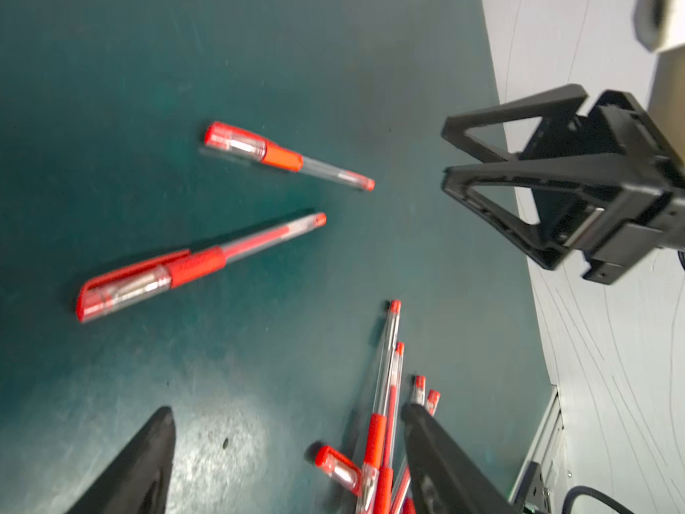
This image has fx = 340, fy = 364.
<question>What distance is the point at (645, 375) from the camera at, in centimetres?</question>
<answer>Around 64.1cm</answer>
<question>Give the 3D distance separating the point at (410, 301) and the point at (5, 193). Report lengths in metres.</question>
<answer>Around 0.291m</answer>
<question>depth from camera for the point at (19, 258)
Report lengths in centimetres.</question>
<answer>Around 10.4cm</answer>
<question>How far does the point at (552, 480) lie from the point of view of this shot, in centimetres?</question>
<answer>Around 62.2cm</answer>
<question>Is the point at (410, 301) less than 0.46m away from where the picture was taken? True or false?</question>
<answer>True</answer>
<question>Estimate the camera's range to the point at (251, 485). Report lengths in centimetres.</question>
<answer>Around 17.5cm</answer>
